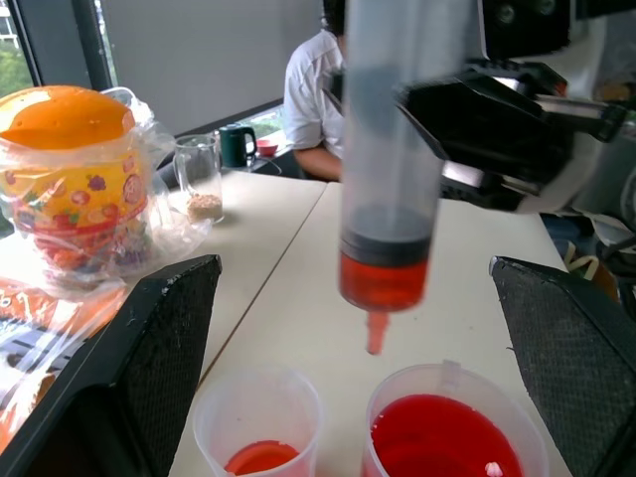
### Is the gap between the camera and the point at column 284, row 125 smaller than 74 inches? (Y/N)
Y.

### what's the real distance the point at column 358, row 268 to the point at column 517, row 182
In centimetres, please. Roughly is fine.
7

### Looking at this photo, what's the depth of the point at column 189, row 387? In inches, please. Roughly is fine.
3

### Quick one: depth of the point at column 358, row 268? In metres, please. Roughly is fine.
0.17

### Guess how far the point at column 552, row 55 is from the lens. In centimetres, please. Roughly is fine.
16

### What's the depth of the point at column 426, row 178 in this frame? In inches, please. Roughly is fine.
6

